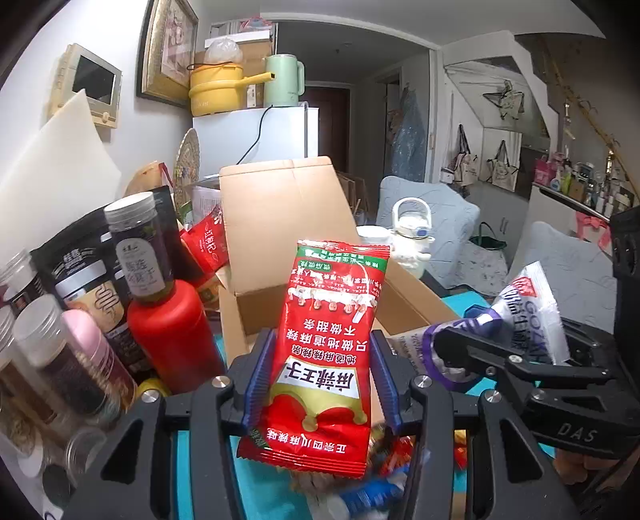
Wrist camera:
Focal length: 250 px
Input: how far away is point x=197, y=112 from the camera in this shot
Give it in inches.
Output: About 28.2 inches from the camera.
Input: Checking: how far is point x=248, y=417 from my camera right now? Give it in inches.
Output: 2.6 inches or so.
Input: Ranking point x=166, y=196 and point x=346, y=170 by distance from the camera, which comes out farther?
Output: The farther one is point x=346, y=170.
